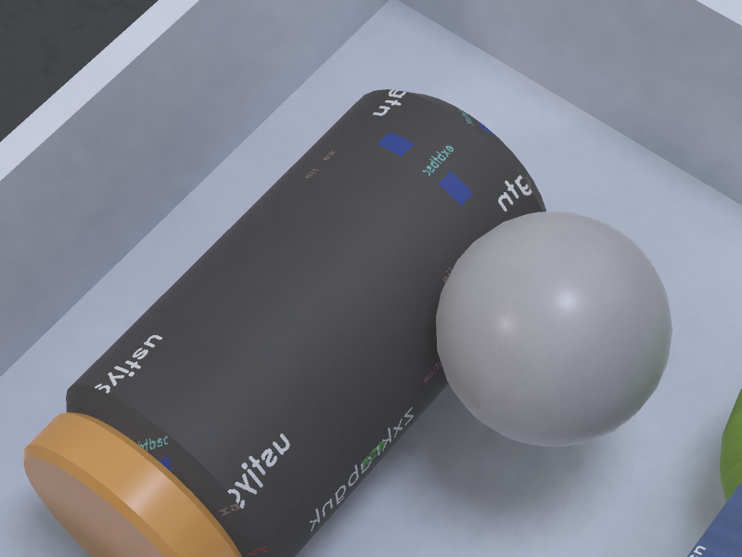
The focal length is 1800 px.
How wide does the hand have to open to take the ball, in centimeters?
5.5
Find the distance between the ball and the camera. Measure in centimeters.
40.7
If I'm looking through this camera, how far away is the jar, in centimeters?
42.8
